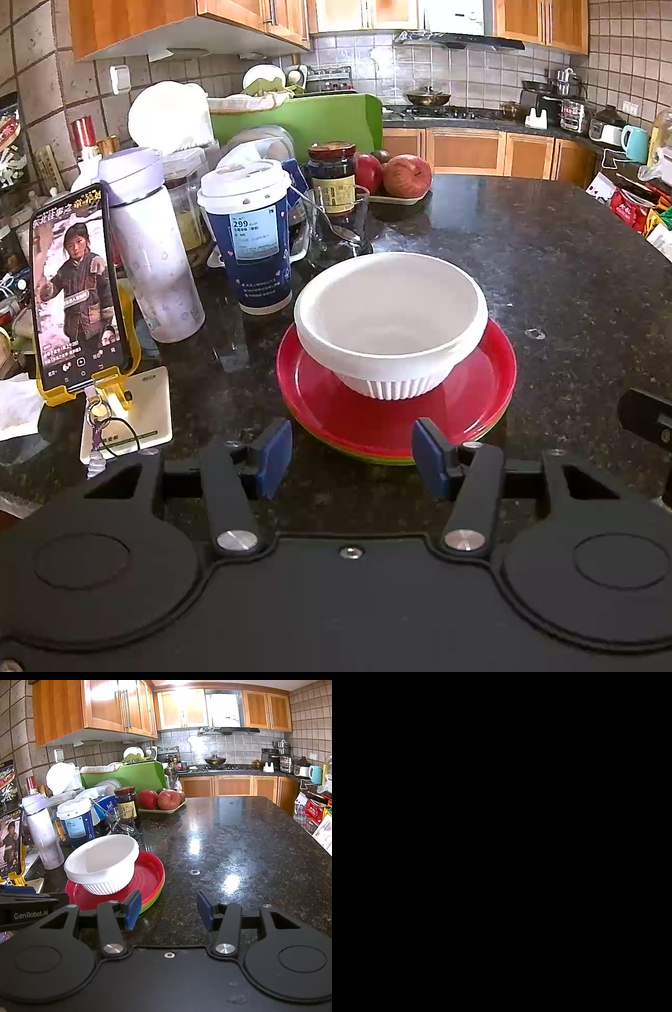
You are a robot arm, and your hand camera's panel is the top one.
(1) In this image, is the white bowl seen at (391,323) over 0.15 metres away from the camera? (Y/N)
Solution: Y
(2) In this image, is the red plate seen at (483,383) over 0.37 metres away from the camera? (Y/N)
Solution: N
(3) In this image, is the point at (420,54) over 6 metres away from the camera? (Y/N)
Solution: N
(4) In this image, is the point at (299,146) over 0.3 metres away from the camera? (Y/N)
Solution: Y
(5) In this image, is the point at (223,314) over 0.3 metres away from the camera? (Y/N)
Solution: Y
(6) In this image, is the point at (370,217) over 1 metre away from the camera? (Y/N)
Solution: N
